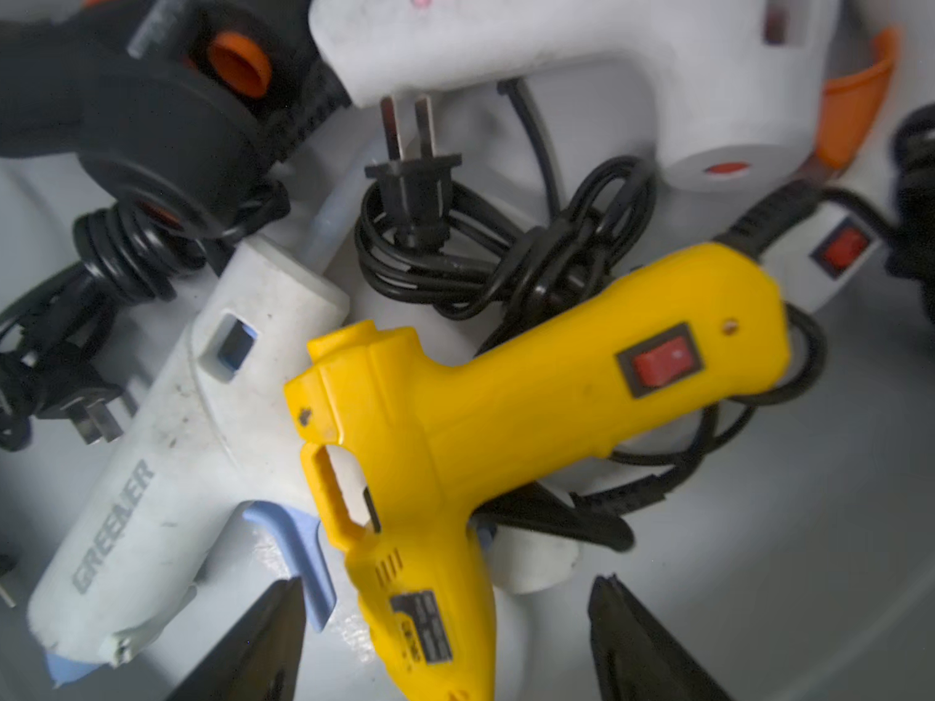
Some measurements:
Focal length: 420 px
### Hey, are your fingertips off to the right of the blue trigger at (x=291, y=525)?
yes

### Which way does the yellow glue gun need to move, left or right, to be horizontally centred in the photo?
left

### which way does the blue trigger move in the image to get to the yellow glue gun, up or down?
up

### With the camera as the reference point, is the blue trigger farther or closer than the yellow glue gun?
farther

